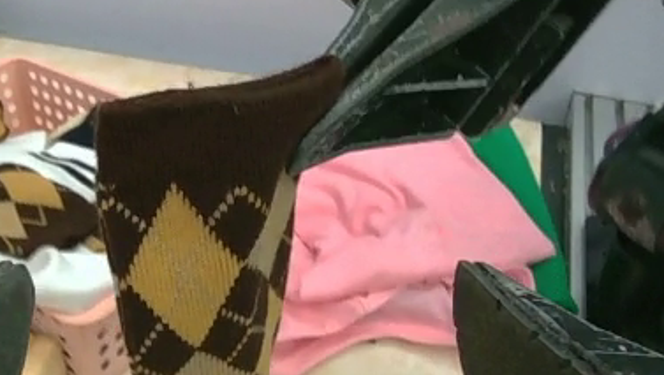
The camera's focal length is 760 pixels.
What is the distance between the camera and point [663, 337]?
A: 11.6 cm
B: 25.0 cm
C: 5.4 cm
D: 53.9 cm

D

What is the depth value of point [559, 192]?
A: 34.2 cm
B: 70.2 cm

B

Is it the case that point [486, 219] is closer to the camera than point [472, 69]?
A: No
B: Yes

A

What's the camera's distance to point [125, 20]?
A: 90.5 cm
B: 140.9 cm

A

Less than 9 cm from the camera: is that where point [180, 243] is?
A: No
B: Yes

A

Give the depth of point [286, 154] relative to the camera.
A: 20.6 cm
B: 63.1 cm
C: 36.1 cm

A

